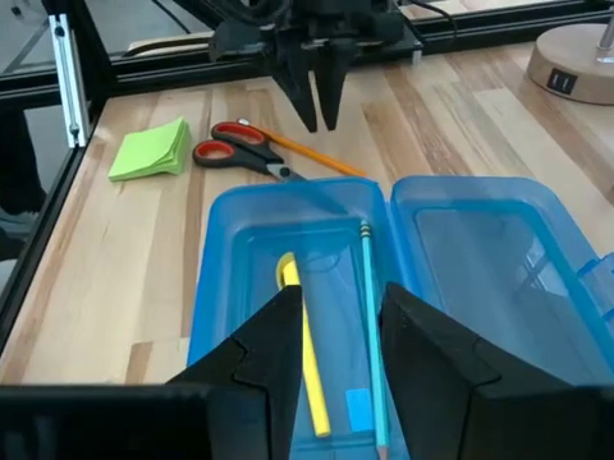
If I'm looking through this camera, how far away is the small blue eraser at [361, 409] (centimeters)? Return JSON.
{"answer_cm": 25.2}

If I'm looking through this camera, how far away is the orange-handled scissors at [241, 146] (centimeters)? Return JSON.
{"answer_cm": 43.4}

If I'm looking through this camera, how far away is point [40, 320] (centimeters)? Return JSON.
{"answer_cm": 31.7}

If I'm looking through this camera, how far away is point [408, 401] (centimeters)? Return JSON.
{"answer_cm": 8.2}

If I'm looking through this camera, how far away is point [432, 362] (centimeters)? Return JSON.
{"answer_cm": 7.0}

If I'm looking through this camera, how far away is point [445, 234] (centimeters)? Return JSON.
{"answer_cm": 34.0}

